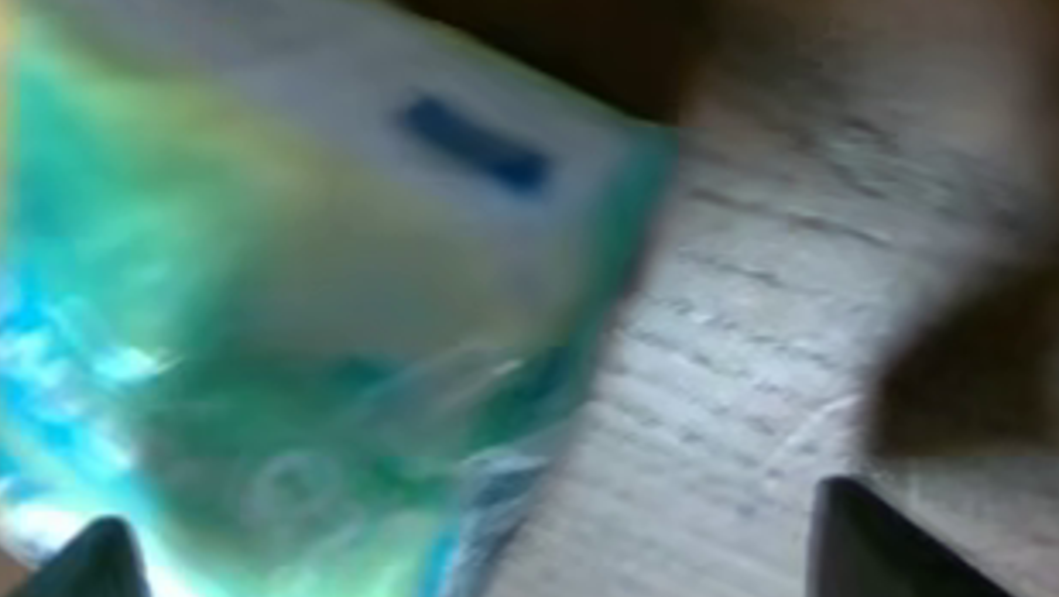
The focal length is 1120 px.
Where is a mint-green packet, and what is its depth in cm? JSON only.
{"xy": [327, 214], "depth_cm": 8.2}
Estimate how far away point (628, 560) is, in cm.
12.0
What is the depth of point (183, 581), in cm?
10.6
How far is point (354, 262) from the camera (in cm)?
8.2
